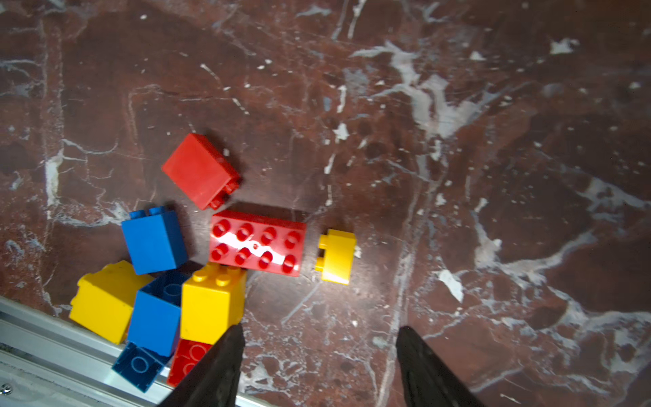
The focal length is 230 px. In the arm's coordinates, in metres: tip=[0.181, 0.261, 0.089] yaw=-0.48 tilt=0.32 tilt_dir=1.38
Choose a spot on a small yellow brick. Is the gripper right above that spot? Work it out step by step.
Small yellow brick: pixel (336, 256)
Going straight down, the gripper lands at: (324, 266)
Offset right in the image ≈ 0.008 m
Offset up in the image ≈ 0.008 m
Image right, in the arm's axes = (cos(yaw), sin(yaw)) = (cos(-0.48), sin(-0.48)) = (0.887, -0.462)
Image up, in the arm's axes = (-sin(yaw), cos(yaw)) = (0.462, 0.887)
Move = offset right · image right + offset up · image up = 0.008 · (0.887, -0.462) + 0.008 · (0.462, 0.887) = (0.011, 0.003) m
New position = tip + move = (0.181, 0.261) + (0.011, 0.003) = (0.192, 0.264) m
Distance to move = √(0.011² + 0.003²) = 0.011 m
Lined up (within 0.02 m)? 0.011 < 0.02, so yes
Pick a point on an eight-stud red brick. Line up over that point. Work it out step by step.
Eight-stud red brick: pixel (257, 243)
Going straight down, the gripper lands at: (324, 266)
Offset right in the image ≈ -0.045 m
Offset up in the image ≈ 0.016 m
Image right, in the arm's axes = (cos(yaw), sin(yaw)) = (cos(-0.48), sin(-0.48)) = (0.887, -0.462)
Image up, in the arm's axes = (-sin(yaw), cos(yaw)) = (0.462, 0.887)
Move = offset right · image right + offset up · image up = -0.045 · (0.887, -0.462) + 0.016 · (0.462, 0.887) = (-0.033, 0.035) m
New position = tip + move = (0.181, 0.261) + (-0.033, 0.035) = (0.148, 0.296) m
Distance to move = √((-0.033)² + 0.035²) = 0.048 m
Lined up to begin with (within 0.02 m)? 0.048 ≥ 0.02, so no
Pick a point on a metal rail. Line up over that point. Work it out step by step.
Metal rail: pixel (53, 338)
Going straight down, the gripper lands at: (324, 266)
Offset right in the image ≈ -0.241 m
Offset up in the image ≈ -0.077 m
Image right, in the arm's axes = (cos(yaw), sin(yaw)) = (cos(-0.48), sin(-0.48)) = (0.887, -0.462)
Image up, in the arm's axes = (-sin(yaw), cos(yaw)) = (0.462, 0.887)
Move = offset right · image right + offset up · image up = -0.241 · (0.887, -0.462) + (-0.077) · (0.462, 0.887) = (-0.249, 0.043) m
New position = tip + move = (0.181, 0.261) + (-0.249, 0.043) = (-0.068, 0.304) m
Distance to move = √((-0.249)² + 0.043²) = 0.253 m
Lined up to begin with (within 0.02 m)? 0.253 ≥ 0.02, so no
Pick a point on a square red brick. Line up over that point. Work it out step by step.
Square red brick: pixel (201, 170)
Going straight down, the gripper lands at: (324, 266)
Offset right in the image ≈ -0.082 m
Offset up in the image ≈ 0.062 m
Image right, in the arm's axes = (cos(yaw), sin(yaw)) = (cos(-0.48), sin(-0.48)) = (0.887, -0.462)
Image up, in the arm's axes = (-sin(yaw), cos(yaw)) = (0.462, 0.887)
Move = offset right · image right + offset up · image up = -0.082 · (0.887, -0.462) + 0.062 · (0.462, 0.887) = (-0.044, 0.093) m
New position = tip + move = (0.181, 0.261) + (-0.044, 0.093) = (0.137, 0.354) m
Distance to move = √((-0.044)² + 0.093²) = 0.103 m
Lined up to begin with (within 0.02 m)? 0.103 ≥ 0.02, so no
